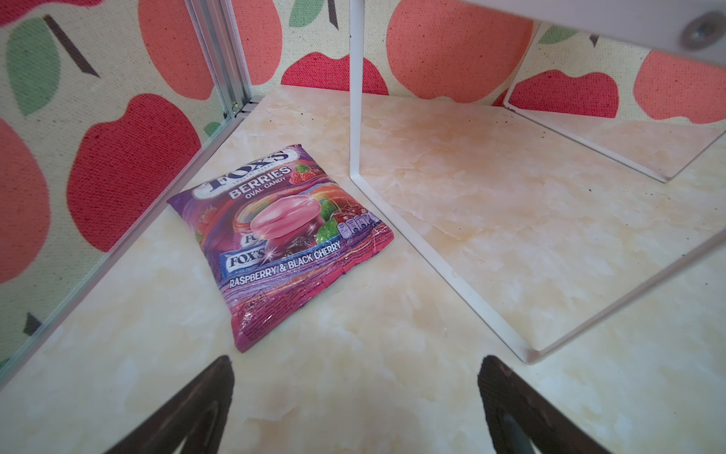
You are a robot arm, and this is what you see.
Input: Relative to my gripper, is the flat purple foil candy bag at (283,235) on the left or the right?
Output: Left.
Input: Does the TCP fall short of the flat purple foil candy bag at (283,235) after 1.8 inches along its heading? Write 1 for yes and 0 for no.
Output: 1
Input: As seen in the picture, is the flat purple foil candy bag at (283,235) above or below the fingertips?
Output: Above.
